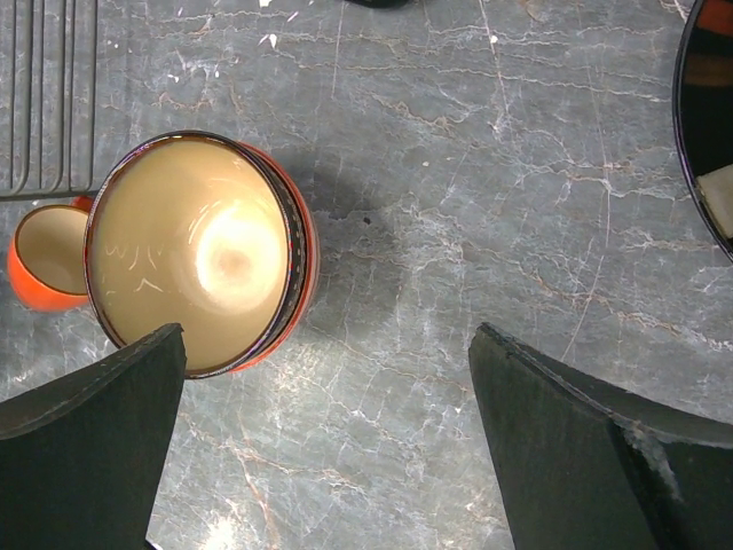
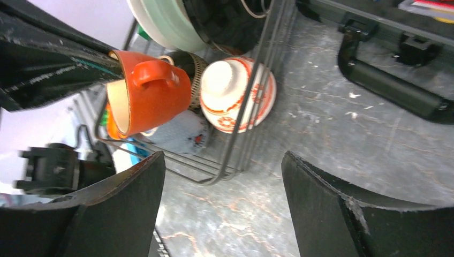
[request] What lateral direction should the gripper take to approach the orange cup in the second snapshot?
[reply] Left
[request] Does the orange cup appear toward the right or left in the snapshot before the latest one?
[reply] Left
